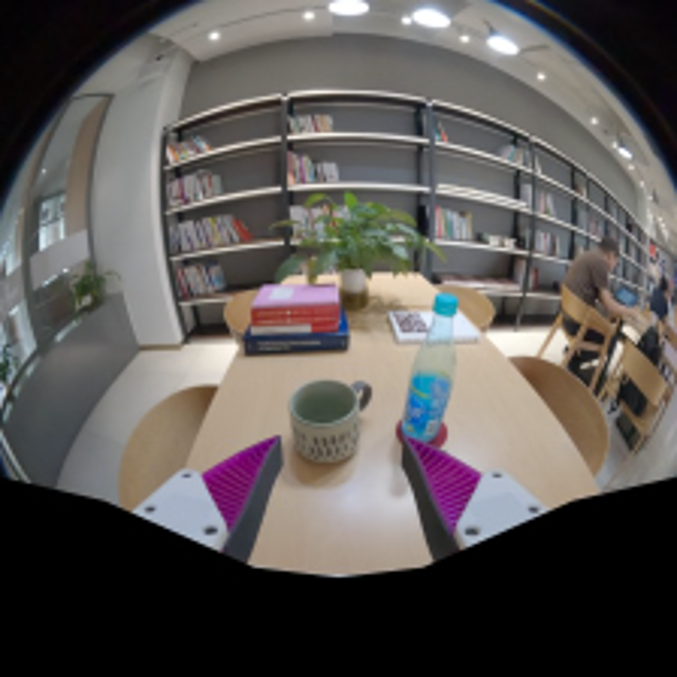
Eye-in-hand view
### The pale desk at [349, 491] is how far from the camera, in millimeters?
Maybe 315 mm.

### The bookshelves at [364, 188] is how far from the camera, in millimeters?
Maybe 1819 mm.

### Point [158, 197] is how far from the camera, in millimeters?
Maybe 1549 mm.

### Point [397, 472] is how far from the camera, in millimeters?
Maybe 338 mm.

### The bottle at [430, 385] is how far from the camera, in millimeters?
Maybe 329 mm.

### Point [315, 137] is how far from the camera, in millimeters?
Maybe 1454 mm.

